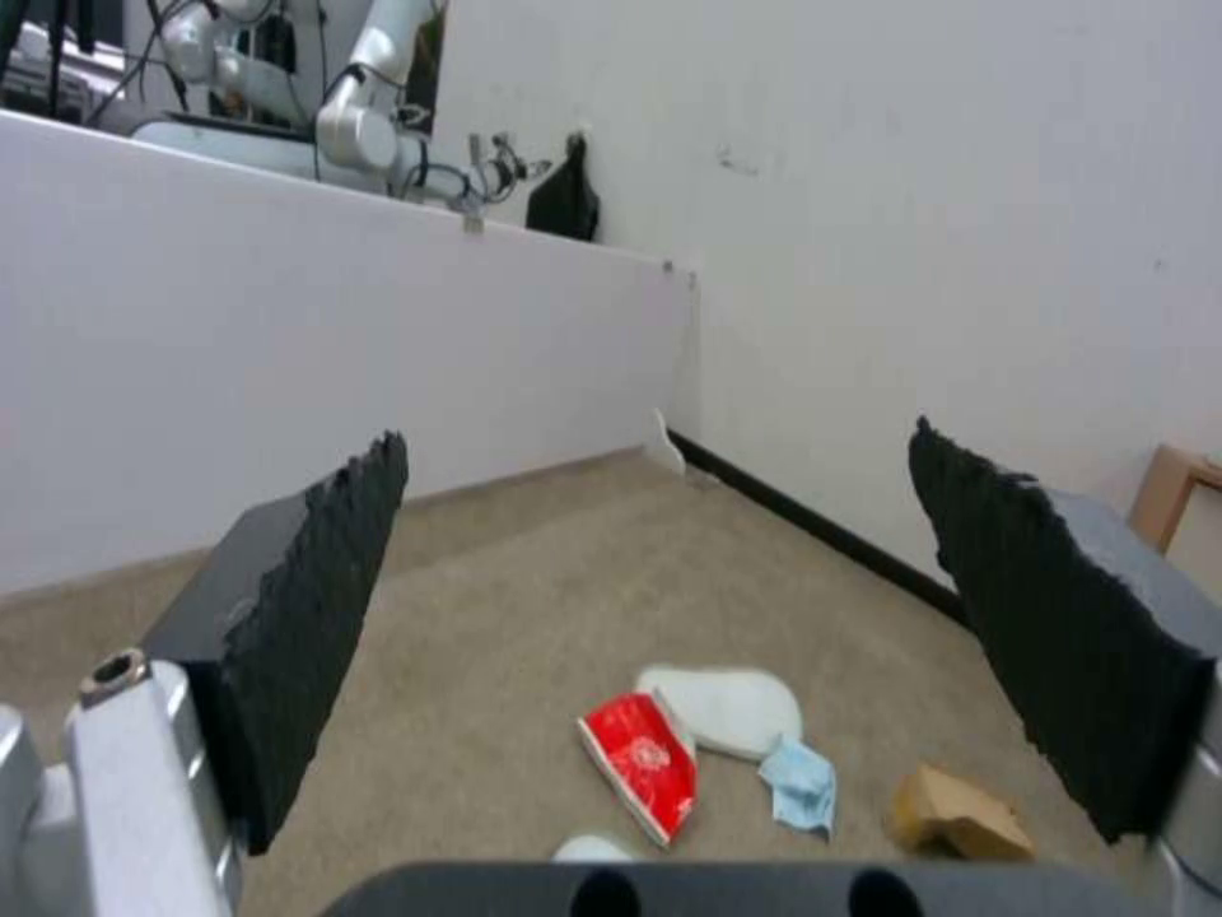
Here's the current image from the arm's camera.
Prompt: What's the actual width across the light-blue cloth seen at (802, 785)?
Options: 157 millimeters | 98 millimeters
Response: 98 millimeters

Prompt: please estimate depth for the red packet seen at (642, 762)
Options: 752 millimeters | 1496 millimeters
Response: 752 millimeters

Prompt: How far does the camera sit from the light-blue cloth seen at (802, 785)?
Options: 807 millimeters | 222 millimeters | 423 millimeters | 1538 millimeters
Response: 807 millimeters

Prompt: dist the light-blue cloth seen at (802, 785) to the red packet seen at (642, 762)?
Options: 223 millimeters | 134 millimeters | 371 millimeters
Response: 223 millimeters

